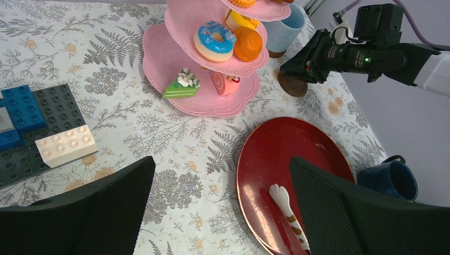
the building-block board located at (19, 100) / the dark blue cup located at (388, 178) distance: 684 millimeters
the blue-iced donut located at (214, 38) width, estimated: 67 millimeters
viewer distance to the blue-iced donut located at (214, 38): 371 millimeters
the green cake slice located at (183, 87) z distance from camera: 421 millimeters
